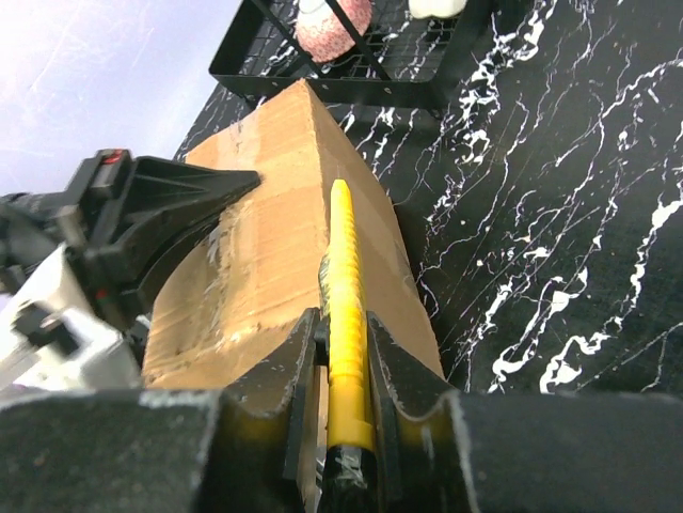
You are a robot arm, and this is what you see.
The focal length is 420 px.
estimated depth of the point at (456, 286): 41.7 cm
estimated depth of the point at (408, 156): 49.8 cm
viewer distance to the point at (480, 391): 37.4 cm
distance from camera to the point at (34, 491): 3.0 cm
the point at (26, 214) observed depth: 20.2 cm
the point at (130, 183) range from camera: 24.7 cm
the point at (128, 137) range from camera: 74.5 cm
